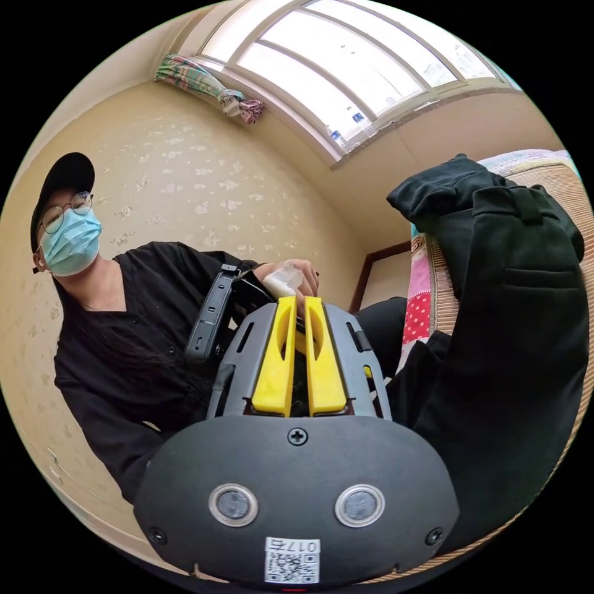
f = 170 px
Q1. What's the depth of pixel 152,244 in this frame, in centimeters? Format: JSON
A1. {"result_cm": 33.4}

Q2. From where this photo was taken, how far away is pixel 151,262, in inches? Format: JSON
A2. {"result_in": 12.6}

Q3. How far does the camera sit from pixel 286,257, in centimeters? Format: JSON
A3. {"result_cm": 110.9}

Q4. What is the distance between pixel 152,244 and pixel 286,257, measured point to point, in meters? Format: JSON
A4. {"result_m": 0.843}

